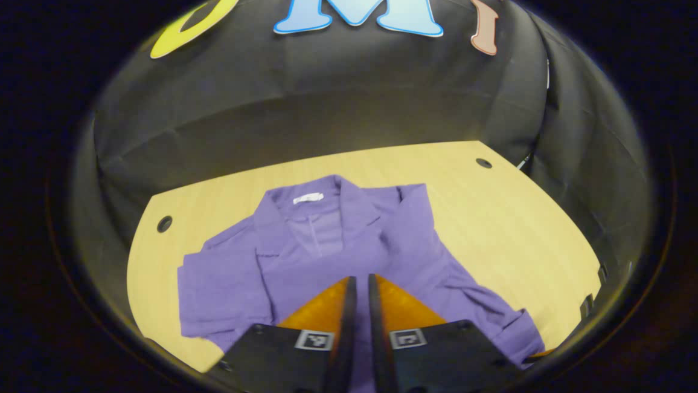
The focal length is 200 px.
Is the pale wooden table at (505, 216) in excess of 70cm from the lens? No.
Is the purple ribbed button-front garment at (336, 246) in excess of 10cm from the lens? Yes.
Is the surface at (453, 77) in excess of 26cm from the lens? Yes.
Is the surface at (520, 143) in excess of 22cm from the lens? Yes.
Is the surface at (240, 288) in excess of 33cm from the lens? No.
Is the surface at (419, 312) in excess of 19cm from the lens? No.
